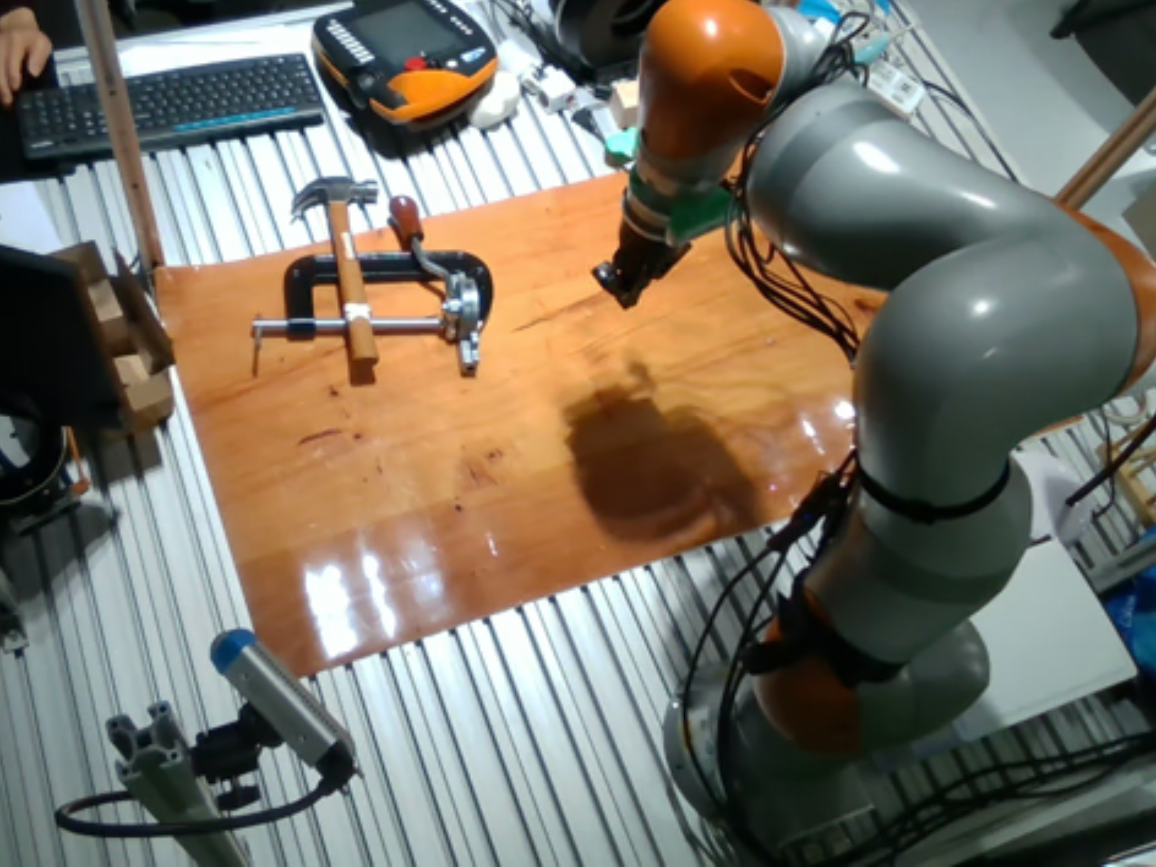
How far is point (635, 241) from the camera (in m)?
1.21
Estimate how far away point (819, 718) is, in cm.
94.8
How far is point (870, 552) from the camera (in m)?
0.88
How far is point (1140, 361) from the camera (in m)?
0.73
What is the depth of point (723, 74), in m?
0.95
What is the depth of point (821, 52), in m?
0.99
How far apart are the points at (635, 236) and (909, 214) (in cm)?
41.2
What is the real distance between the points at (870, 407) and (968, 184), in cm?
19.0
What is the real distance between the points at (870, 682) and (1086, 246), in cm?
38.3
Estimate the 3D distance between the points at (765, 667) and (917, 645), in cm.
13.7
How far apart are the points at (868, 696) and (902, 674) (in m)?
0.03
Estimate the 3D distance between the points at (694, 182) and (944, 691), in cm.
52.1
